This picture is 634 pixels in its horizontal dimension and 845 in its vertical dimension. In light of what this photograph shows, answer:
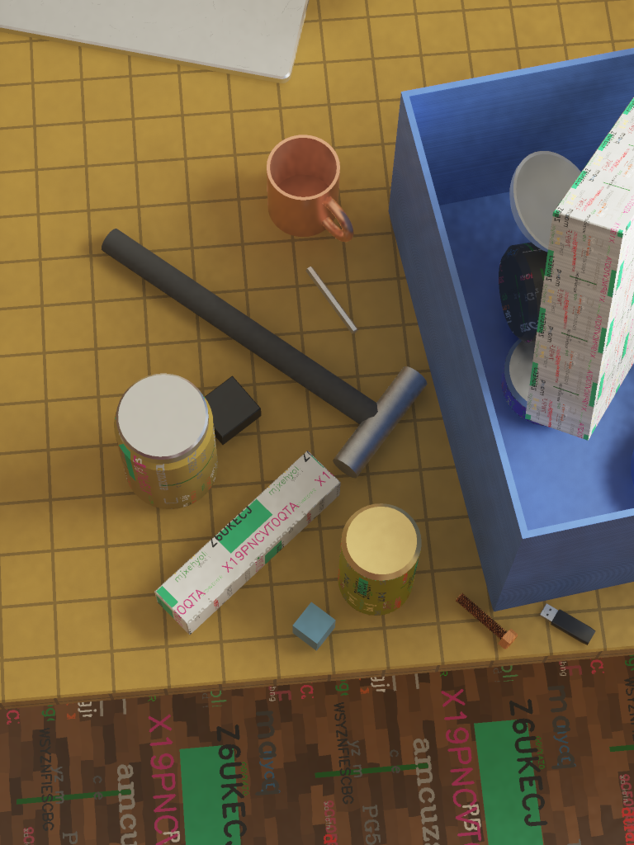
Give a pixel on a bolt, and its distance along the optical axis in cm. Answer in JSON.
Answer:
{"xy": [488, 622], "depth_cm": 161.3}

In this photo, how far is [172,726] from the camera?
237.3cm

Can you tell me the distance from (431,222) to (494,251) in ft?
0.72

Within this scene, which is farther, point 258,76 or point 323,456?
point 258,76

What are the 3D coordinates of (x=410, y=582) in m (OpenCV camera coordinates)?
(0.079, 0.135, 1.571)

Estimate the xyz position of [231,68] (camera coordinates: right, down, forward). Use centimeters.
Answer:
(-8.3, -34.4, 180.2)

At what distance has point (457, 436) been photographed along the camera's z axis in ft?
5.34

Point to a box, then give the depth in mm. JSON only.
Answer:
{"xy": [248, 542], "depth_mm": 1609}

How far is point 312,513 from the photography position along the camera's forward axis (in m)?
1.64

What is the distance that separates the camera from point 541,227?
5.337 feet

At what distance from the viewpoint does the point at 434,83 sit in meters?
1.81

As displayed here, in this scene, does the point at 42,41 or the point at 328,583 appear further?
the point at 42,41

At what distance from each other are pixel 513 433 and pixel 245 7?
50.7 centimetres

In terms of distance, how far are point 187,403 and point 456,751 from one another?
3.172ft

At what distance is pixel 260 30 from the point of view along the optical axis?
181.7 centimetres

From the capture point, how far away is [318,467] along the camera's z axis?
5.360 ft

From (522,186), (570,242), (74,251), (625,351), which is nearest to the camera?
(570,242)

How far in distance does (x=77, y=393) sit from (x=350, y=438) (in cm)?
25.4

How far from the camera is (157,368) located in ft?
5.59
